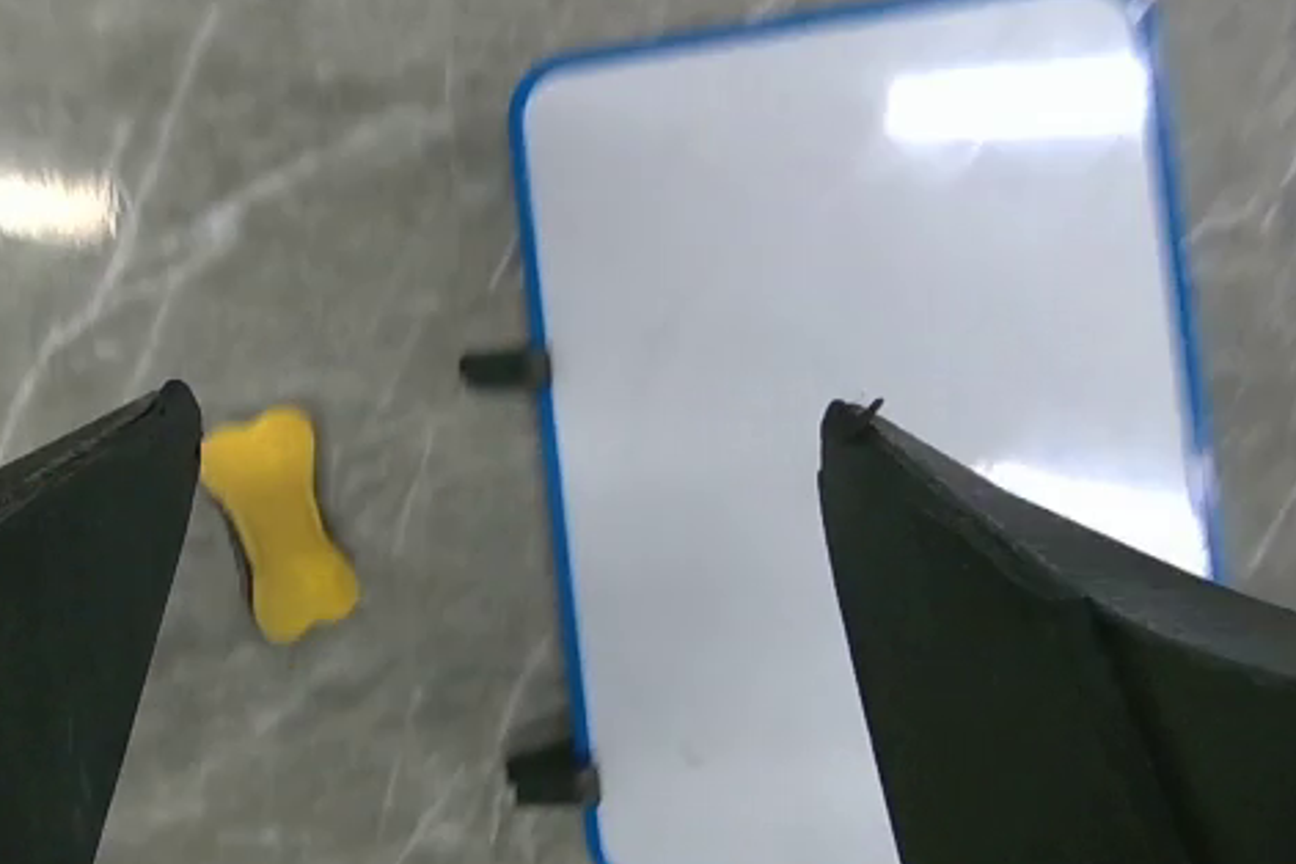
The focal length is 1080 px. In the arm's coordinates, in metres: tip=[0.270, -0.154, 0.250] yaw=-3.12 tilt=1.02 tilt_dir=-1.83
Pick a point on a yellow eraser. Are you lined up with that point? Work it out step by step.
Yellow eraser: pixel (257, 466)
Going straight down, the gripper lands at: (255, 396)
Error right in the picture: about -0.001 m
Error up in the picture: about -0.023 m
Picture right, in the arm's axes = (cos(yaw), sin(yaw)) = (cos(-3.12), sin(-3.12)) = (-1.000, -0.022)
Picture up, in the arm's axes = (-sin(yaw), cos(yaw)) = (0.022, -1.000)
Move = error right * picture right + error up * picture up = -0.001 * (-1.000, -0.022) + (-0.023) * (0.022, -1.000) = (0.000, 0.023) m
Target = tip + move = (0.270, -0.154) + (0.000, 0.023) = (0.270, -0.131) m
Distance to move = sqrt(0.000^2 + 0.023^2) = 0.023 m
Lined up (within 0.02 m)? 0.023 >= 0.02, so no
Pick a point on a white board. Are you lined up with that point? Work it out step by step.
White board: pixel (903, 199)
Going straight down, the gripper lands at: (255, 396)
Error right in the picture: about 0.187 m
Error up in the picture: about 0.065 m
Picture right, in the arm's axes = (cos(yaw), sin(yaw)) = (cos(-3.12), sin(-3.12)) = (-1.000, -0.022)
Picture up, in the arm's axes = (-sin(yaw), cos(yaw)) = (0.022, -1.000)
Move = error right * picture right + error up * picture up = 0.187 * (-1.000, -0.022) + 0.065 * (0.022, -1.000) = (-0.186, -0.069) m
Target = tip + move = (0.270, -0.154) + (-0.186, -0.069) = (0.084, -0.223) m
Distance to move = sqrt((-0.186)^2 + (-0.069)^2) = 0.198 m
Lined up (within 0.02 m)? 0.198 >= 0.02, so no
